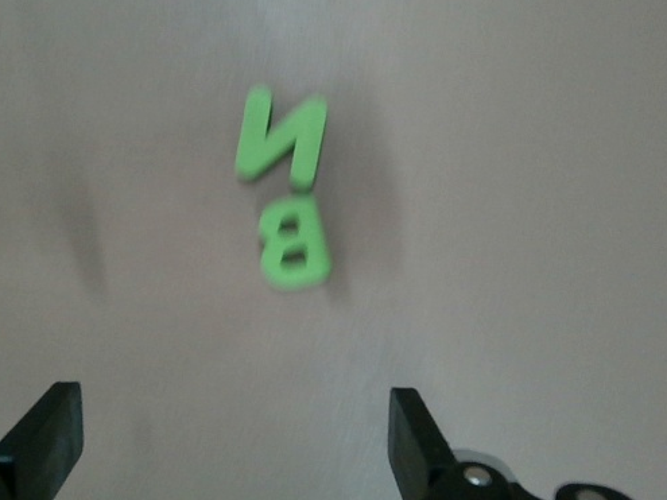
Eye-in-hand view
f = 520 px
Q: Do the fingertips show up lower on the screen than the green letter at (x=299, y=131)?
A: yes
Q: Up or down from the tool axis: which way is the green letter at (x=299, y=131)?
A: up
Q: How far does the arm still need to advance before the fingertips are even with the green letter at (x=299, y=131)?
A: approximately 3.4 centimeters
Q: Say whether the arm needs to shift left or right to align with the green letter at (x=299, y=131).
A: right
